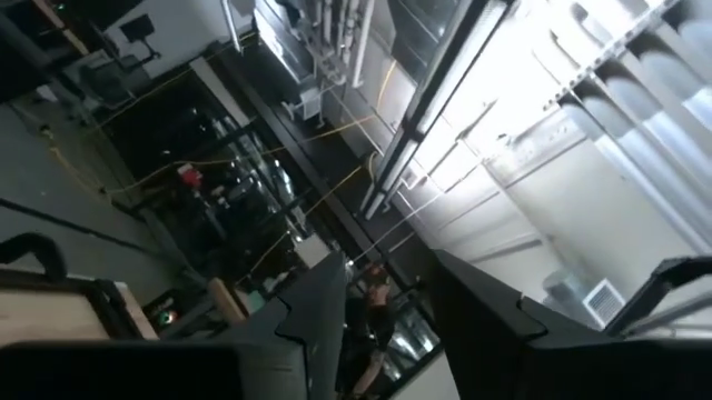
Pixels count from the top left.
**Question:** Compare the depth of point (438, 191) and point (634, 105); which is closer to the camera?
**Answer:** point (634, 105)

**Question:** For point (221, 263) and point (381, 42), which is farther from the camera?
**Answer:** point (221, 263)

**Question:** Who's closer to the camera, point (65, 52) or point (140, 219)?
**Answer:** point (65, 52)

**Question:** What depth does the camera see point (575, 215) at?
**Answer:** 2.34 m

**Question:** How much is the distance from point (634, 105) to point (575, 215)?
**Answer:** 1.06 m

